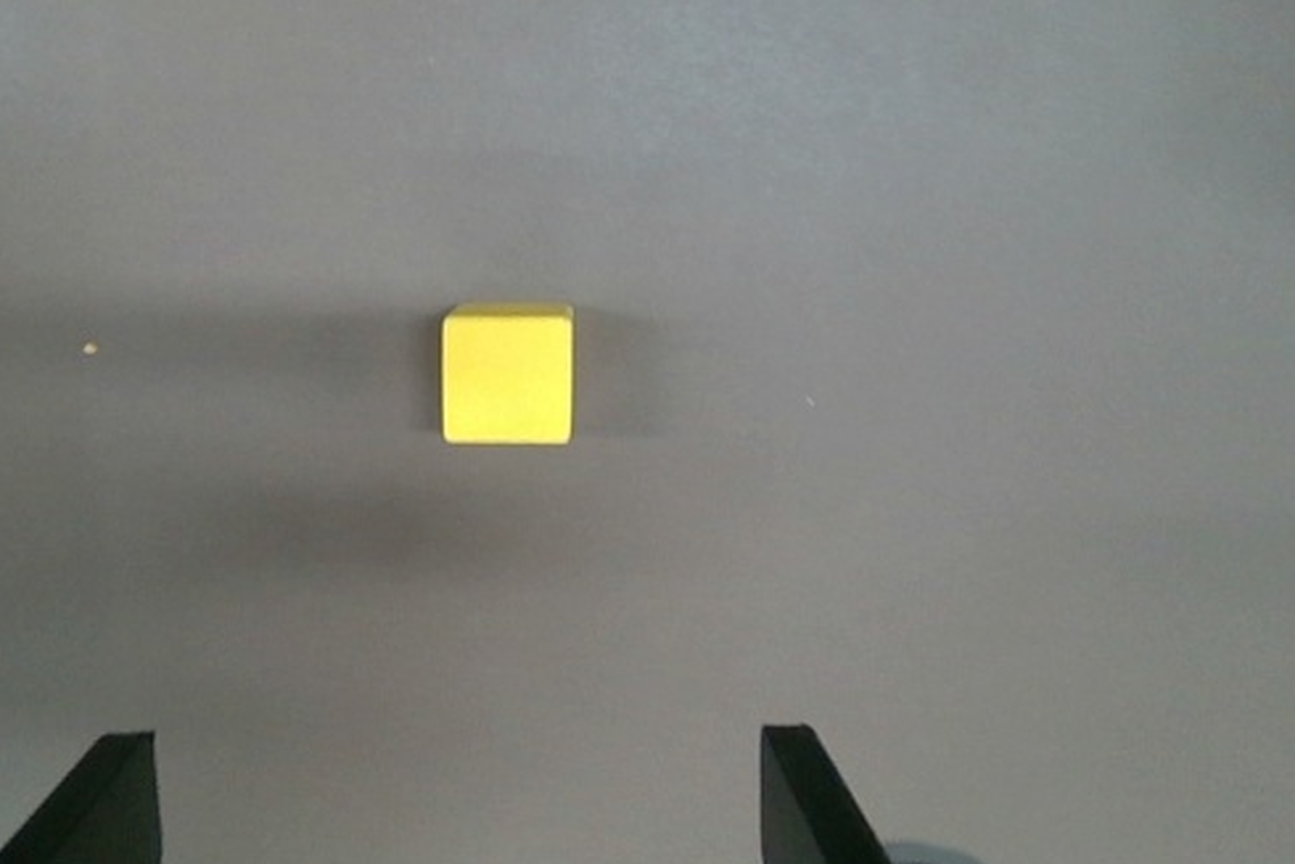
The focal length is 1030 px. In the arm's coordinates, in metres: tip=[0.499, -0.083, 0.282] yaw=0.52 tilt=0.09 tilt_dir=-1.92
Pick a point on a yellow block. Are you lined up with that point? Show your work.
Yellow block: pixel (506, 350)
Going straight down, the gripper lands at: (536, 416)
Offset right in the image ≈ -0.011 m
Offset up in the image ≈ 0.027 m
Image right, in the arm's axes = (cos(yaw), sin(yaw)) = (cos(0.52), sin(0.52)) = (0.868, 0.497)
Image up, in the arm's axes = (-sin(yaw), cos(yaw)) = (-0.497, 0.868)
Move = offset right × image right + offset up × image up = -0.011 × (0.868, 0.497) + 0.027 × (-0.497, 0.868) = (-0.023, 0.018) m
Target = tip + move = (0.499, -0.083) + (-0.023, 0.018) = (0.476, -0.065) m
Distance to move = √((-0.023)² + 0.018²) = 0.029 m
Lined up (within 0.02 m)? 0.029 ≥ 0.02, so no
